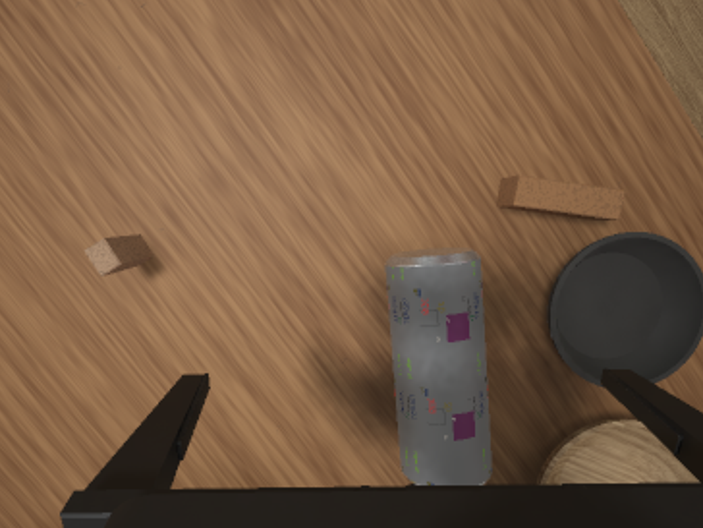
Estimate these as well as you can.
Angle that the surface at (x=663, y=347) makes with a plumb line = 32°
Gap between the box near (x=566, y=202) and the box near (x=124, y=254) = 21.4 centimetres
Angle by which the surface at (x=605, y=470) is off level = 0°
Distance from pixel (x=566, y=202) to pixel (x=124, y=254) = 24.7 centimetres
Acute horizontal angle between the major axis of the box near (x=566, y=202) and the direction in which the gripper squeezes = 8°
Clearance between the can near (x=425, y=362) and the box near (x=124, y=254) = 13.9 centimetres
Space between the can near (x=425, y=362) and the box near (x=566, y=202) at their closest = 3.4 centimetres
